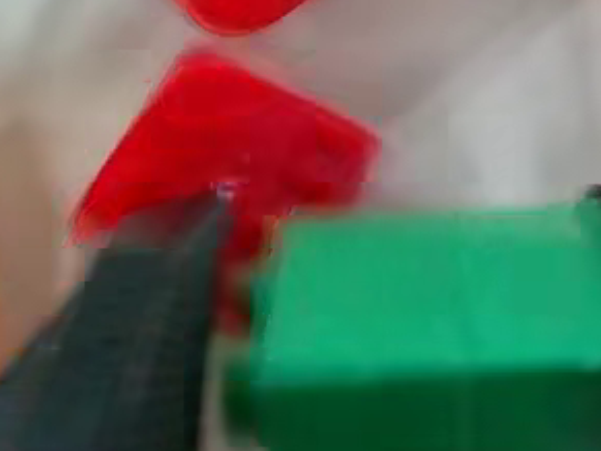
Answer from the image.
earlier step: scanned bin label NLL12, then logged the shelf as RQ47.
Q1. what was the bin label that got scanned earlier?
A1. the bin label scanned earlier was NLL12.

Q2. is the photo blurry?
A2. yes, the photo is quite blurry.

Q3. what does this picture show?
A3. it's a blurry close-up of a green block-like thing and a dark, possibly gripper, part, with red objects behind them on a pale surface.

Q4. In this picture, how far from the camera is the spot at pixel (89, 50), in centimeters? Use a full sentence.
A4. The spot at pixel (89, 50) lies at roughly 13.4 cm from the camera.

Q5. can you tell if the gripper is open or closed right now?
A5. it's too blurry and close up to say for sure whether the gripper is open or closed.

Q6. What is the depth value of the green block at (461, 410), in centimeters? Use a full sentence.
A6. The depth of the green block at (461, 410) is 7.4 cm.

